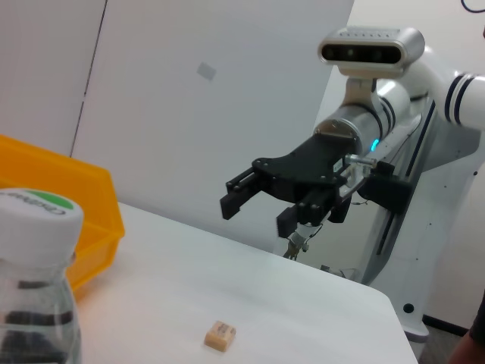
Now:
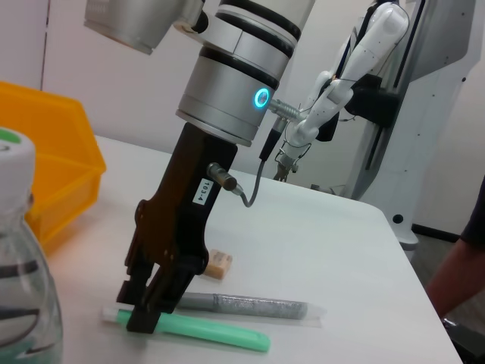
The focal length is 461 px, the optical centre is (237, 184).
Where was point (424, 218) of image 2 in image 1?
[435, 310]
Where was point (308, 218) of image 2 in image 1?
[313, 297]
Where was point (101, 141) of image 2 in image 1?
[123, 208]
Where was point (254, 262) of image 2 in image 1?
[257, 338]
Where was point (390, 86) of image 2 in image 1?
[403, 175]
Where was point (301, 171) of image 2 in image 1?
[311, 251]
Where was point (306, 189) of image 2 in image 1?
[316, 270]
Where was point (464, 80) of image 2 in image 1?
[475, 173]
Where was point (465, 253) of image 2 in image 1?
[473, 350]
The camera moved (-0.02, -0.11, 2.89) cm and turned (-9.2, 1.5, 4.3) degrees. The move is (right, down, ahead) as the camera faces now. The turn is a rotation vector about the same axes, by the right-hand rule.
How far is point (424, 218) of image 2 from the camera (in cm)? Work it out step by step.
Same point in image 1: (435, 310)
Lens distortion: small
Without the rotation = (435, 310) rotated by (9.2, -1.5, -4.3) degrees = (421, 218)
Disparity in x = 421 − 424 = -3 px, too small to triangulate
Estimated depth ≈ 299.8 cm
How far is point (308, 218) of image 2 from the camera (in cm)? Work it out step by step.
Same point in image 1: (313, 297)
Lens distortion: small
Without the rotation = (313, 297) rotated by (9.2, -1.5, -4.3) degrees = (304, 215)
Disparity in x = 304 − 308 = -4 px, too small to triangulate
Estimated depth ≈ 63.5 cm
